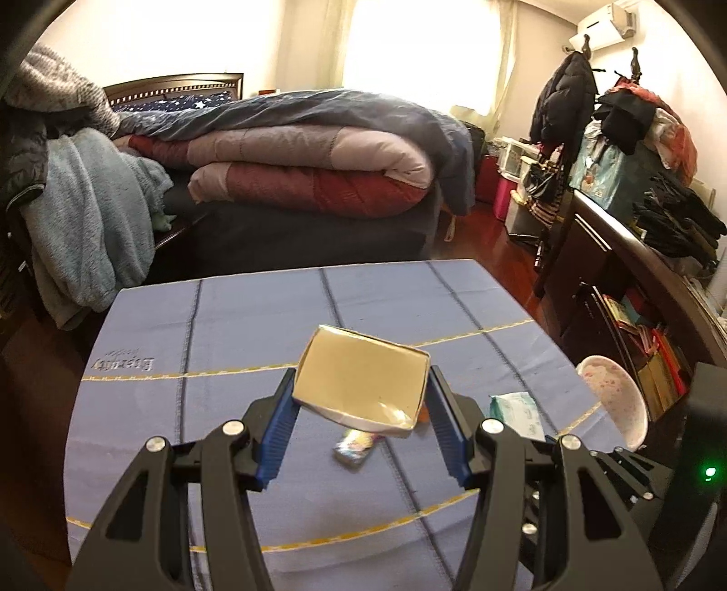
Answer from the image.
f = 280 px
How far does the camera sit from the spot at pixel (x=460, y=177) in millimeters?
453 millimetres
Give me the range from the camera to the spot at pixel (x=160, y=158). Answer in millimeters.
553 millimetres
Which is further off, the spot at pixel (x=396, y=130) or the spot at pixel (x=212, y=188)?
the spot at pixel (x=212, y=188)
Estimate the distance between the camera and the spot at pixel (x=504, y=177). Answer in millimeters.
1996 millimetres
